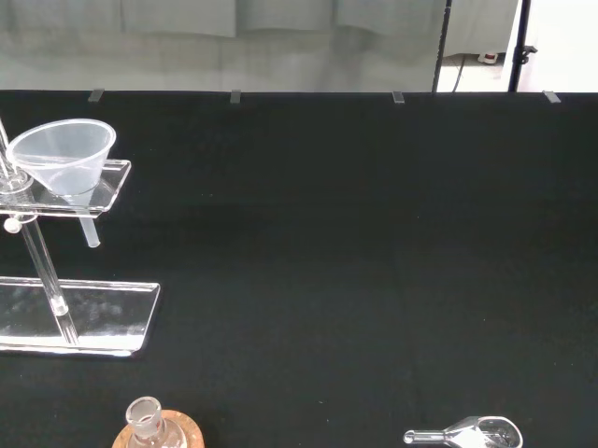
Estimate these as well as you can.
- Please report the distance between the lens and point (95, 18). Reply in plain English.
- That's 121.5 cm.
- From the camera, how far is point (342, 99)? Reply in plain English.
- 104.8 cm or so.
- Which of the two, point (498, 188) or point (173, 83), is further from the camera? Reply in plain English.
- It would be point (173, 83).
- Estimate the distance that separates point (342, 99) and point (274, 144). Reply in plain English.
- Straight line: 19.8 cm.
- I'd like the distance from the camera to point (343, 143). Reply in plain English.
- That's 93.2 cm.
- How far into the scene is point (441, 176), counting from the camera? Reply in plain English.
- 86.3 cm.
- Depth to point (274, 144), please. Reply in plain English.
- Somewhere near 92.5 cm.
- From point (95, 18), how far is point (498, 188)? Reply in plain English.
- 89.8 cm or so.
